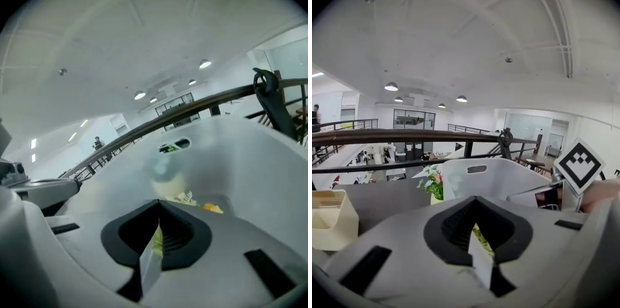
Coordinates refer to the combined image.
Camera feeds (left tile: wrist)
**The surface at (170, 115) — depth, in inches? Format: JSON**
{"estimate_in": 21.8}

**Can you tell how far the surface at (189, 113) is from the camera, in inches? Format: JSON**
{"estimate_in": 20.6}

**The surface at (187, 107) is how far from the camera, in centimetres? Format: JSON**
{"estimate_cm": 51.0}

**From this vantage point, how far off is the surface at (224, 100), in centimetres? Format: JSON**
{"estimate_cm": 43.4}

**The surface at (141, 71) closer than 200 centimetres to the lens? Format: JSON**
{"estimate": false}

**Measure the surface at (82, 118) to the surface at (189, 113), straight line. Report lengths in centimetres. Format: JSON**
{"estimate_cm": 347.6}

